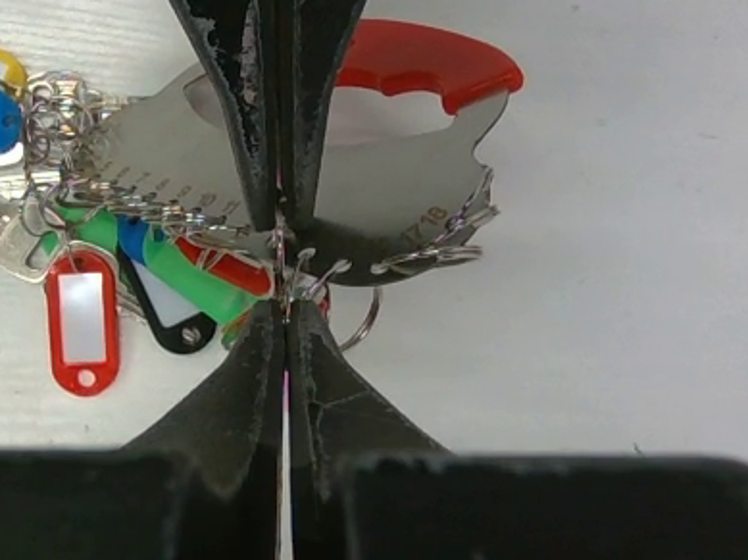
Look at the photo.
width (the red tag seen at (81, 293)): 23mm
length (the red tag seen at (81, 293)): 48mm
distant one of the red tag seen at (81, 293), the red handle seen at (395, 58): The red tag
d(the red handle seen at (395, 58), the red tag seen at (81, 293)): 130mm
